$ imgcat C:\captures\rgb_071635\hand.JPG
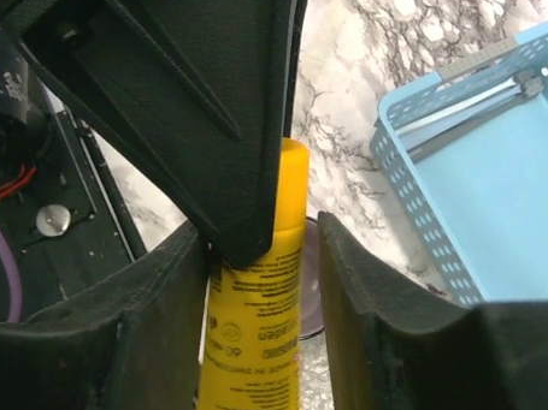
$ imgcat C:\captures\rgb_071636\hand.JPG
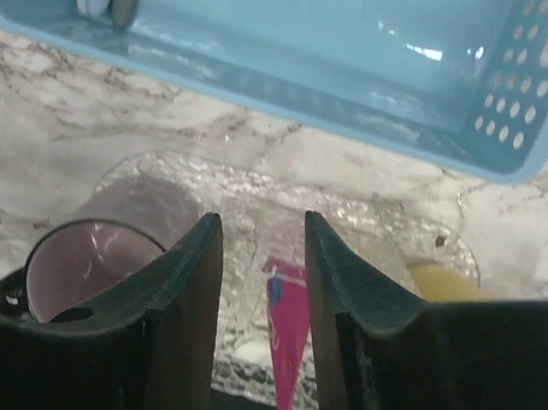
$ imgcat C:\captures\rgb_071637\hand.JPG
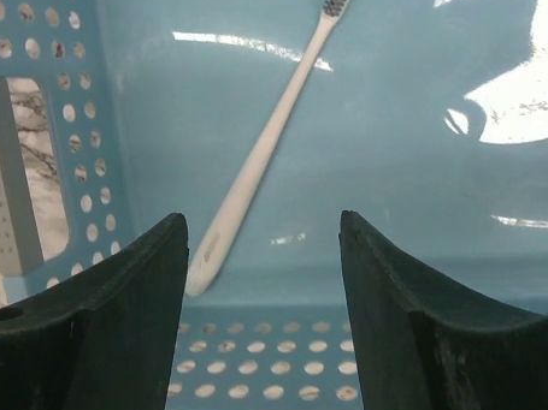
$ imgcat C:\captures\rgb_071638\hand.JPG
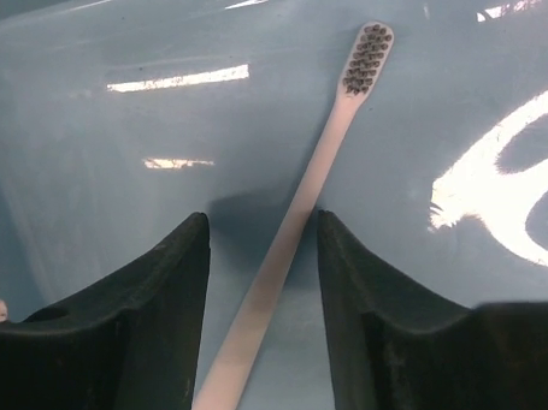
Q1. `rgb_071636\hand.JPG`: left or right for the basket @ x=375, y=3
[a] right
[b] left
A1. [a]

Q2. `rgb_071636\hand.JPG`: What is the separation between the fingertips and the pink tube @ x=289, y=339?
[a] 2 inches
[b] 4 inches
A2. [b]

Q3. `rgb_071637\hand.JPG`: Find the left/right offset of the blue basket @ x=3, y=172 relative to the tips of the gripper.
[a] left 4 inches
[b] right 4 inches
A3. [a]

